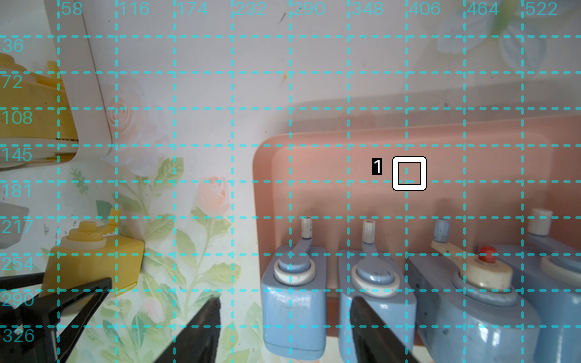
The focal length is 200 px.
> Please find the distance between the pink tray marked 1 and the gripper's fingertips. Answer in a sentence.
The Euclidean distance from the gripper fingertips to the pink tray marked 1 is 0.172 m.
